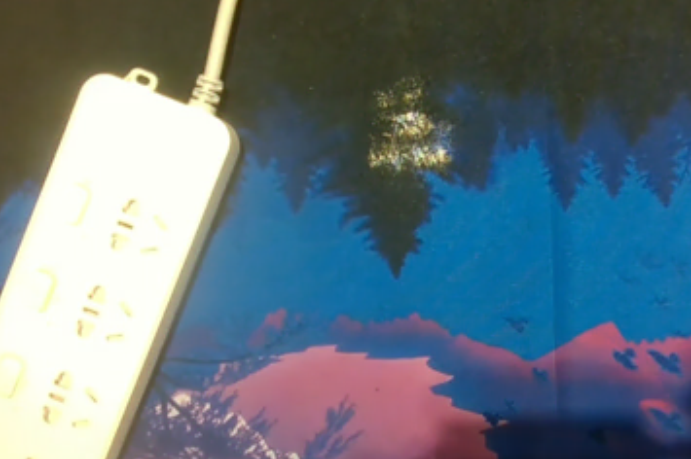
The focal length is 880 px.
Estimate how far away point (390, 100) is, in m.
0.425
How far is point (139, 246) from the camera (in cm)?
39.9
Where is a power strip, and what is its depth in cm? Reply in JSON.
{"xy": [102, 269], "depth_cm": 39.9}
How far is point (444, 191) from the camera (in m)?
0.426
